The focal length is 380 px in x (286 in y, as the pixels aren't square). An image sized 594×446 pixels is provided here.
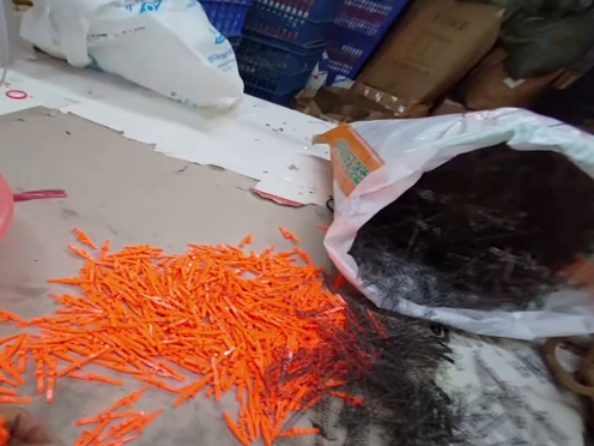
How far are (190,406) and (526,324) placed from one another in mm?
424

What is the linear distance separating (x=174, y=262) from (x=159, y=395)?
19.8 centimetres

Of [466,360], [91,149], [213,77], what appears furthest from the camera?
[213,77]

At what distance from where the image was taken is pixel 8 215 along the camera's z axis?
0.28 metres

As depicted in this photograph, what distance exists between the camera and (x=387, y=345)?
419 millimetres

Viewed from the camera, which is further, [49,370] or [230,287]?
[230,287]

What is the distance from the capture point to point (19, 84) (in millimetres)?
702

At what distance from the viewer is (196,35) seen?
0.81 m

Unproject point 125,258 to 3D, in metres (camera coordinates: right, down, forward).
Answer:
(-0.201, 0.053, 0.411)

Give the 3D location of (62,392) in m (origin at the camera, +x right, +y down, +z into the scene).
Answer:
(-0.194, 0.188, 0.260)

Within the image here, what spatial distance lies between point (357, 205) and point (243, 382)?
0.27m

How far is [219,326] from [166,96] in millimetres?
812

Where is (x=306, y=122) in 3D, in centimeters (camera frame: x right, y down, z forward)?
(1.3, -38.0, 119.5)

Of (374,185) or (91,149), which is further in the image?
(91,149)

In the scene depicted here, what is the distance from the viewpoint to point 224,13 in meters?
1.44

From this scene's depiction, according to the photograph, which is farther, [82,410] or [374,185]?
[374,185]

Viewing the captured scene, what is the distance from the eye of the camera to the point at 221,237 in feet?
1.70

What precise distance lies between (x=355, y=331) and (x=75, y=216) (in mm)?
394

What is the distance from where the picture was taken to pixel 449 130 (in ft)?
1.73

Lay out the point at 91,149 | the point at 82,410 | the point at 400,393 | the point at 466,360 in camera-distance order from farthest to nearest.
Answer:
1. the point at 91,149
2. the point at 466,360
3. the point at 400,393
4. the point at 82,410

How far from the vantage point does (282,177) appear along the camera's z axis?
2.458ft

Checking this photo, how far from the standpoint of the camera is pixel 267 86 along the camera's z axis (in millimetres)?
2276

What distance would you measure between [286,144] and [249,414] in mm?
780
